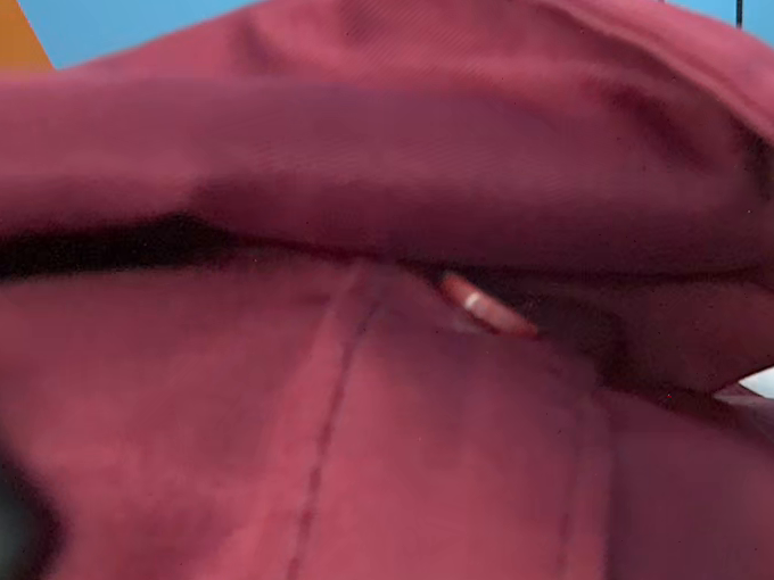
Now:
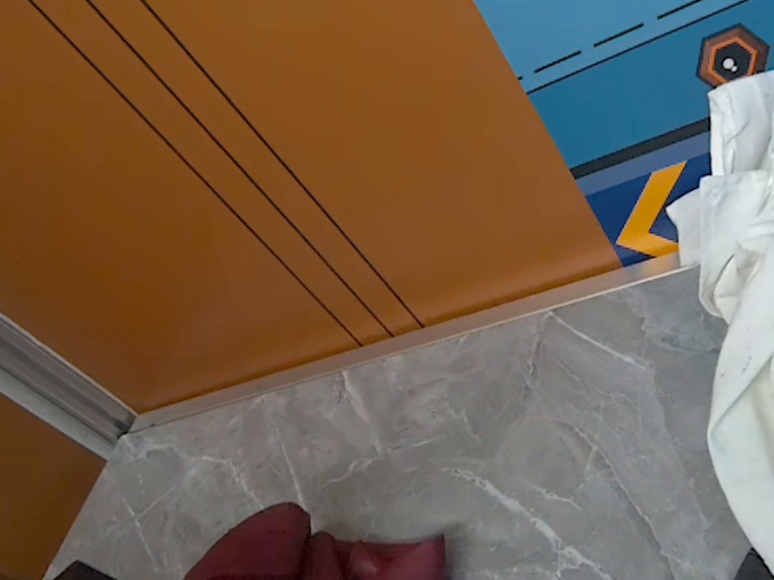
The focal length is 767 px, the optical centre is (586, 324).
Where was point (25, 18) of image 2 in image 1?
out of view
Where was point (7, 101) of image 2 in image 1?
out of view
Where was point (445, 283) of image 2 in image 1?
out of view
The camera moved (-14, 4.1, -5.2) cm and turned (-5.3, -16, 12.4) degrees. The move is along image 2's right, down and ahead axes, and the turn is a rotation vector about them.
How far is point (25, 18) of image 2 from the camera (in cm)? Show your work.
Match in image 1: out of view, so can't triangulate
Depth ~ 52.0 cm
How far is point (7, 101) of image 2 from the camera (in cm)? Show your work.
Match in image 1: out of view, so can't triangulate
Depth ~ 56.9 cm
